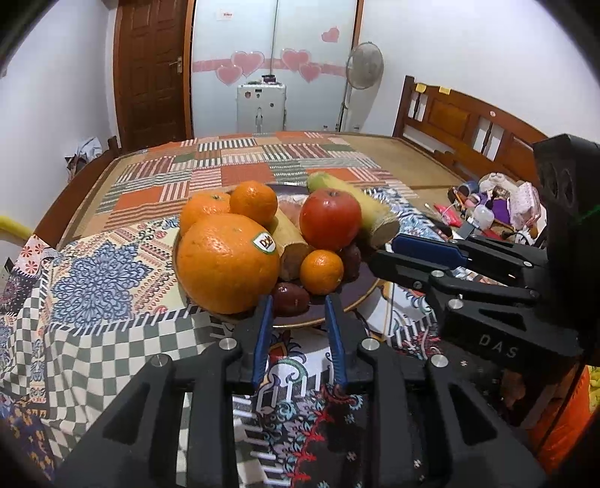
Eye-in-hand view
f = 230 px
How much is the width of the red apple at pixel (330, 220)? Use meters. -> 0.047 meters
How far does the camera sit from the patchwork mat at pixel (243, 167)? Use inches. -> 32.1 inches
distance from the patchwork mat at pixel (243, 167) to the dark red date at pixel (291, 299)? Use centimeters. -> 76.7 centimeters
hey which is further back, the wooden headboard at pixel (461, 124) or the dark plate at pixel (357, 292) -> the wooden headboard
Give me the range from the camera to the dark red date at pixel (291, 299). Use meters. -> 0.150 meters
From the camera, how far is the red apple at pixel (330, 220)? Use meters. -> 0.162 meters
